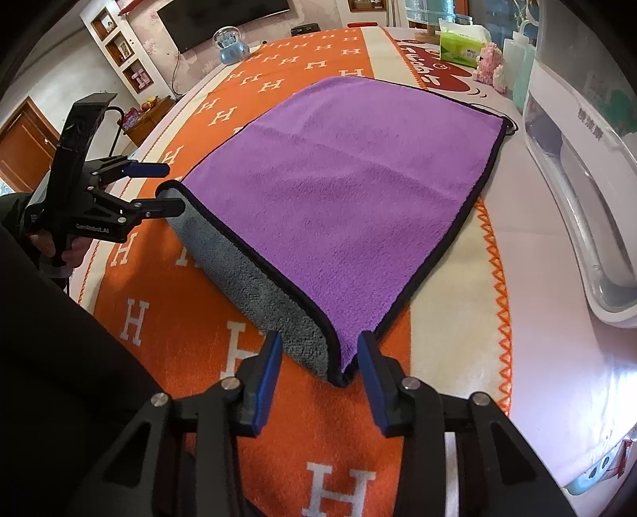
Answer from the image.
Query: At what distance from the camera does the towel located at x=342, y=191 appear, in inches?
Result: Approximately 7.6 inches
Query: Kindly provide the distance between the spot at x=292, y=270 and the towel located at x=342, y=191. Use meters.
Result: Approximately 0.079 meters
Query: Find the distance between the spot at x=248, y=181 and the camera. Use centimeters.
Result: Approximately 22.5 centimeters
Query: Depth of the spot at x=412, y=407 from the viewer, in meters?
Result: Approximately 0.067 meters
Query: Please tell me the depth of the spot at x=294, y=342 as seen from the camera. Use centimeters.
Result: Approximately 14.0 centimeters
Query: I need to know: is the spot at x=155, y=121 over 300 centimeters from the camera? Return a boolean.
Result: False
